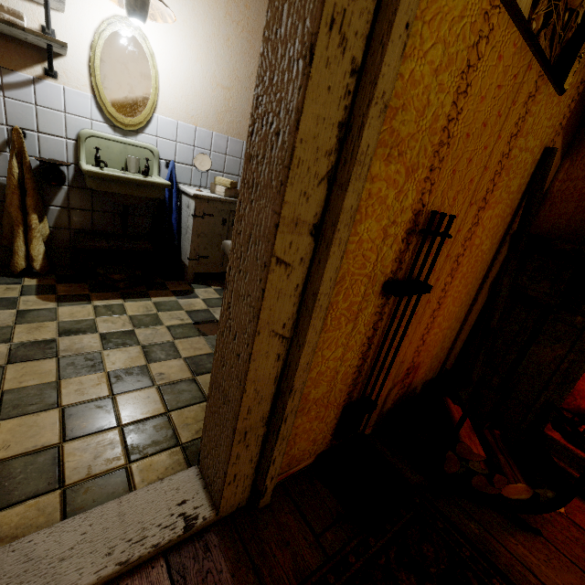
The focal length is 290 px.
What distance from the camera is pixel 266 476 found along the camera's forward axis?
108cm

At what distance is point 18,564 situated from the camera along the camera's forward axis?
0.84 m

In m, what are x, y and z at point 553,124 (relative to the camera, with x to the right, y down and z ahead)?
(1.22, -0.78, 1.37)

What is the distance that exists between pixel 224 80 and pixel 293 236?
116 inches

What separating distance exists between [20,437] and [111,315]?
1.06 meters

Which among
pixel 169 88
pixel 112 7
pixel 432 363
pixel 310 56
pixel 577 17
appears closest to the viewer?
pixel 310 56

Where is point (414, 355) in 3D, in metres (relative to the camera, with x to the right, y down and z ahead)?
(0.65, 0.33, 1.56)

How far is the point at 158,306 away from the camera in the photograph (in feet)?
7.95

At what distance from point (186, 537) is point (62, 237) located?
2.70 meters

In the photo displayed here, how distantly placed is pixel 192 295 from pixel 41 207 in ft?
4.49

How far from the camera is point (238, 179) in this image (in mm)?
3342

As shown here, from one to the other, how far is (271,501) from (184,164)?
2.95 metres

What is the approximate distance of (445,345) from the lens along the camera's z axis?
178cm

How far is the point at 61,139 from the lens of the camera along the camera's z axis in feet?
7.73

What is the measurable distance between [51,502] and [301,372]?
0.99 m

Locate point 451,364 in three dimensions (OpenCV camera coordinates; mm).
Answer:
(1095, 495, 2020)

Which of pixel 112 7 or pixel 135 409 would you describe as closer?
pixel 135 409

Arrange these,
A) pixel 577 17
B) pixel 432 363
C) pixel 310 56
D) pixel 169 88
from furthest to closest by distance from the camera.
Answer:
1. pixel 169 88
2. pixel 432 363
3. pixel 577 17
4. pixel 310 56

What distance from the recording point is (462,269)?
4.78 ft

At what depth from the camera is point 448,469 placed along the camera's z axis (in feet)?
4.40

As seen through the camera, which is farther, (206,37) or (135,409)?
(206,37)

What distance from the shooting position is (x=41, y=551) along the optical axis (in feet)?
2.88

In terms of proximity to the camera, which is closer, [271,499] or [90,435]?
[271,499]
